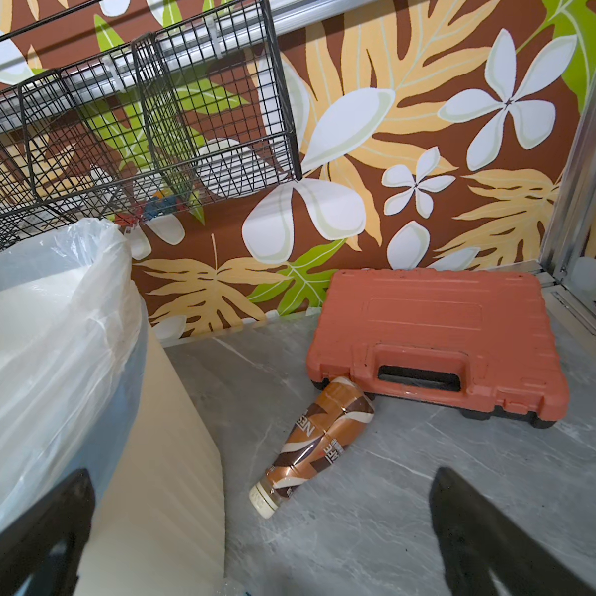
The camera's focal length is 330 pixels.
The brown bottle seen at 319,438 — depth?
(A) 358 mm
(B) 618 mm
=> A
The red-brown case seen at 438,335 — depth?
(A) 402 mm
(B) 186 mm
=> A
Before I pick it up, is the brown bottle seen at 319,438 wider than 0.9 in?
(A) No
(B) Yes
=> B
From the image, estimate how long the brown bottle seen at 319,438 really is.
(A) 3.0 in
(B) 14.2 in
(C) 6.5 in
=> C
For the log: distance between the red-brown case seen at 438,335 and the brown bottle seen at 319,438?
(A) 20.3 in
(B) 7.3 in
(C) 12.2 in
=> B
